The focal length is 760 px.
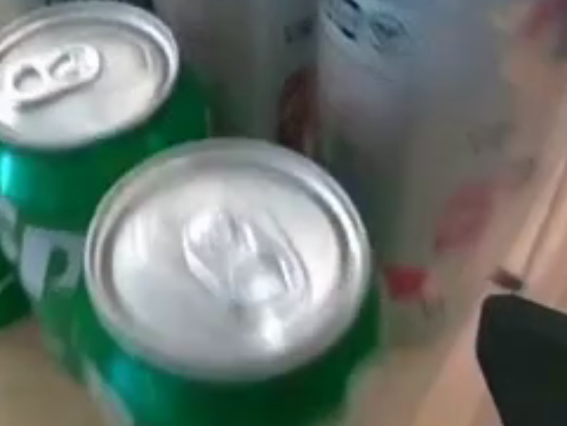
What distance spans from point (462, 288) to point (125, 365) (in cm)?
15.0

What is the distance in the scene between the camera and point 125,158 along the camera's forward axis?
16.9 cm

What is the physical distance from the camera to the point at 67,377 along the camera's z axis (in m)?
0.257

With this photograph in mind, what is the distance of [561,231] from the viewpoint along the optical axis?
0.489m

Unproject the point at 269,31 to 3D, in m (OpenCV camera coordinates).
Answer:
(-0.005, -0.052, 0.222)

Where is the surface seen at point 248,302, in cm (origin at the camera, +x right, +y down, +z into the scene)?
(-0.7, 1.6, 13.7)

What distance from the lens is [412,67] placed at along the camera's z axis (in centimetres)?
17.8

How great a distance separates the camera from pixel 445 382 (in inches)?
16.63

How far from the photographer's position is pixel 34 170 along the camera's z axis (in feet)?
0.548

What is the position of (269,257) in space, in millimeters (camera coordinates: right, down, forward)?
(-3, 8, 144)

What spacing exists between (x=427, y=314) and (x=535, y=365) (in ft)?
0.510

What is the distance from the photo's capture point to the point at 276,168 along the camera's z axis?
0.526 feet

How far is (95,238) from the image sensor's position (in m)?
0.148

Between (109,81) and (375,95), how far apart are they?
0.064 metres

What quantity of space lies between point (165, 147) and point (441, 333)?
138 mm

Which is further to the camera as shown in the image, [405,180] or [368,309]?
[405,180]

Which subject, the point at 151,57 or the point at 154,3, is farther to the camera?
the point at 154,3

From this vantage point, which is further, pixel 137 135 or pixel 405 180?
pixel 405 180

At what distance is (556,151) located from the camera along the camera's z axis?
0.531 metres

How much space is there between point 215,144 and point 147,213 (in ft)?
0.075

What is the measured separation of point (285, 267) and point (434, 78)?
0.063 metres

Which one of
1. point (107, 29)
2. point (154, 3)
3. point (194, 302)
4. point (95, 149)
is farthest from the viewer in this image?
point (154, 3)

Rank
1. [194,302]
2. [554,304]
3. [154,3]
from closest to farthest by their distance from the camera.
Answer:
[194,302]
[154,3]
[554,304]
